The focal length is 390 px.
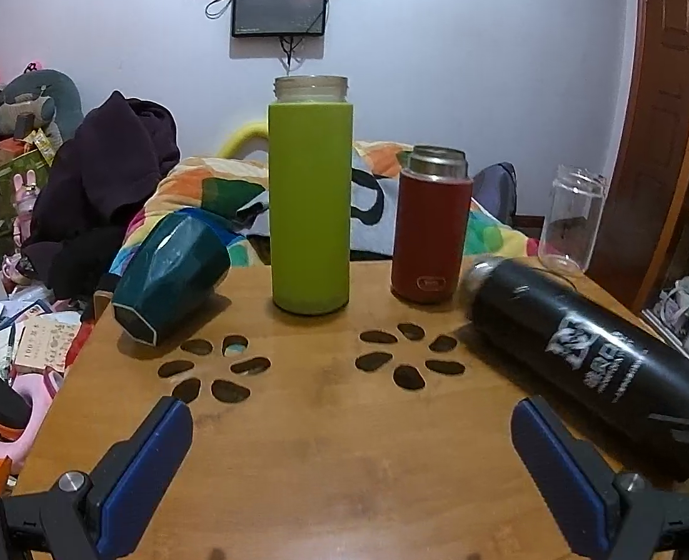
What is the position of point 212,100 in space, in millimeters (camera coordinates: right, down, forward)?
(-595, -805, 1523)

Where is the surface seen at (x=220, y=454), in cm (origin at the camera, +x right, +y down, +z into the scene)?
(-6.6, 9.1, 18.0)

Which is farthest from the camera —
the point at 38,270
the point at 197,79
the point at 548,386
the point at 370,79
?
the point at 370,79

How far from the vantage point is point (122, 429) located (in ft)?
0.610

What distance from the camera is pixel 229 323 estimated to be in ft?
0.951

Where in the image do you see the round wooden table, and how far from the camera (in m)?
(327, 487), 0.166 m

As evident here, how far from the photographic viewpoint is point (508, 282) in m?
0.239

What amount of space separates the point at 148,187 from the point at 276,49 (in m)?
1.051

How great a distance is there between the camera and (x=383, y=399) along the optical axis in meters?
0.222

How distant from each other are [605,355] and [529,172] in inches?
83.30

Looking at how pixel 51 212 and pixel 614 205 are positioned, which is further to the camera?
pixel 614 205

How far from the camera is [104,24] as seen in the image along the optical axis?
1.192 meters

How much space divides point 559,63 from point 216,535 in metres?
2.354

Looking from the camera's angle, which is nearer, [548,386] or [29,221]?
[548,386]

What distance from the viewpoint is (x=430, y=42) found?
1530 mm

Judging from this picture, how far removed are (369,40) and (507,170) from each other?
92.2cm

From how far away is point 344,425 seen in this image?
20.4 cm

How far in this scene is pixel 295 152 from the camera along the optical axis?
248 mm
